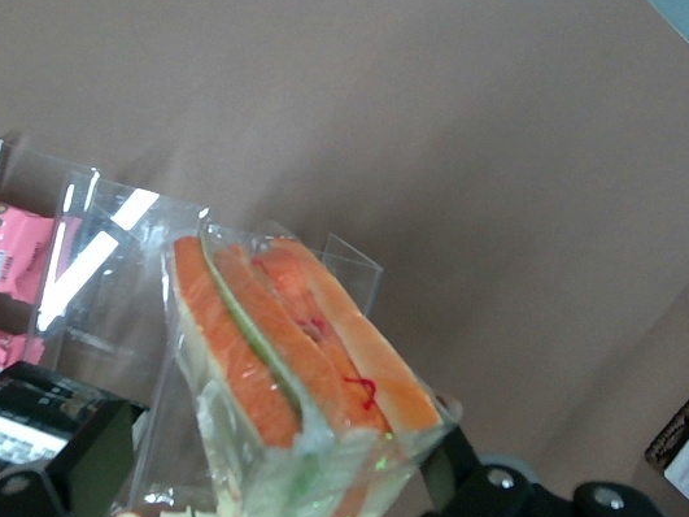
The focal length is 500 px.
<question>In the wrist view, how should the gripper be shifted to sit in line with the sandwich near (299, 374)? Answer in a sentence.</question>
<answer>For a straight-on approach to the sandwich near (299, 374), shift the end effector 0.7 cm right and 2.3 cm up.</answer>
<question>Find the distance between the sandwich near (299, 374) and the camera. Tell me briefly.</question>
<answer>The depth of the sandwich near (299, 374) is 12.1 cm.</answer>
